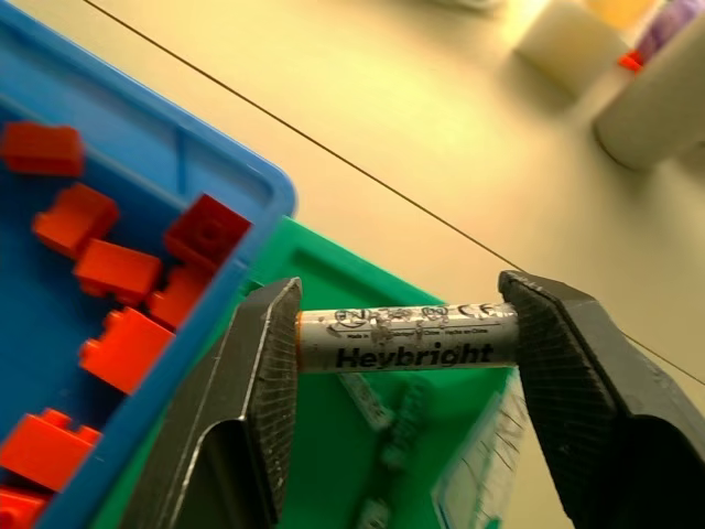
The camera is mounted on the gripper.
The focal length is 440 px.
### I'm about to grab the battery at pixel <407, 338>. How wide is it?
14 mm.

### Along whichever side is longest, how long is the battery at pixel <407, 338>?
47 mm.

